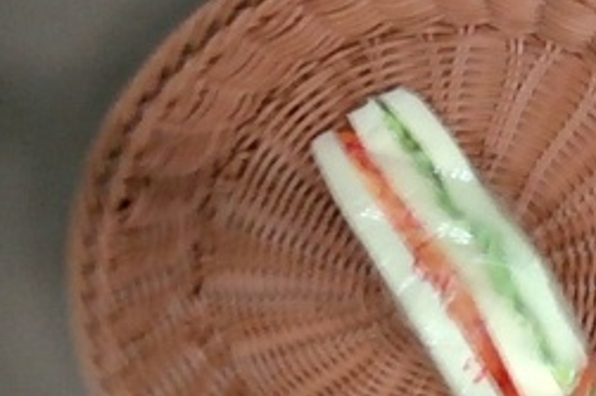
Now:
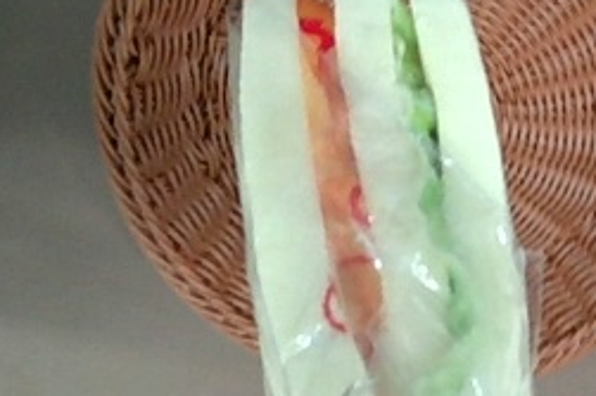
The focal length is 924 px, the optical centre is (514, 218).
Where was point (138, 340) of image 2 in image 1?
out of view
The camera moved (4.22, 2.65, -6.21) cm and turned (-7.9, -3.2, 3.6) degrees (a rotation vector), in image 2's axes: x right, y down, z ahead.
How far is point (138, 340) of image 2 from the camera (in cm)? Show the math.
Same point in image 1: out of view, so can't triangulate
Estimated depth ≈ 53.8 cm
